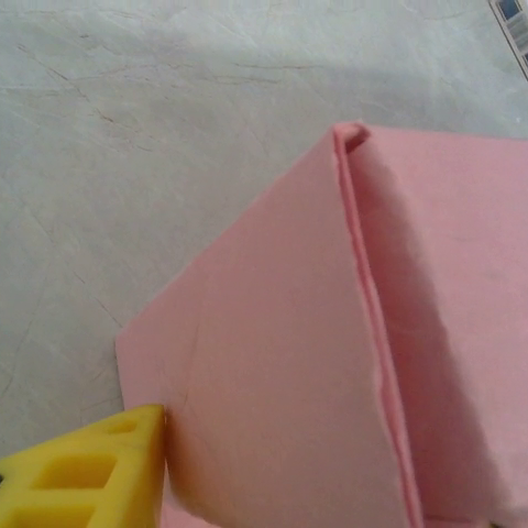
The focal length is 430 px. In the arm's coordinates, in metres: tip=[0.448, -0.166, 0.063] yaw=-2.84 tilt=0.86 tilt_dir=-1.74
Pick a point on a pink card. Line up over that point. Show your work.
Pink card: pixel (383, 303)
Going straight down, the gripper lands at: (218, 428)
Offset right in the image ≈ -0.003 m
Offset up in the image ≈ 0.018 m
Image right, in the arm's axes = (cos(yaw), sin(yaw)) = (cos(-2.84), sin(-2.84)) = (-0.955, -0.297)
Image up, in the arm's axes = (-sin(yaw), cos(yaw)) = (0.297, -0.955)
Move = offset right × image right + offset up × image up = -0.003 × (-0.955, -0.297) + 0.018 × (0.297, -0.955) = (0.008, -0.016) m
Target = tip + move = (0.448, -0.166) + (0.008, -0.016) = (0.456, -0.182) m
Distance to move = √(0.008² + (-0.016)²) = 0.018 m
Lined up to begin with (within 0.02 m)? 0.018 < 0.02, so yes
